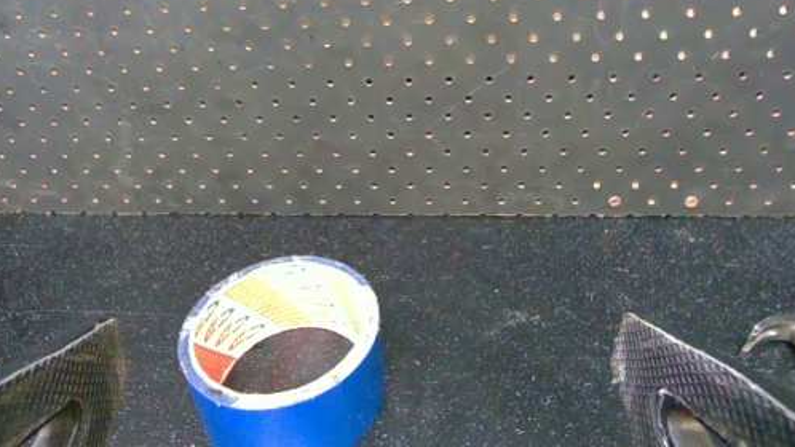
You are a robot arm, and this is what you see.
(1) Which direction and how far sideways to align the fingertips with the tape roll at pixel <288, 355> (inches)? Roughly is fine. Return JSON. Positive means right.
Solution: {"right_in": -2}
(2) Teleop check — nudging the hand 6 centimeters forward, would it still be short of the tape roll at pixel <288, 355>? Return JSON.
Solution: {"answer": true}
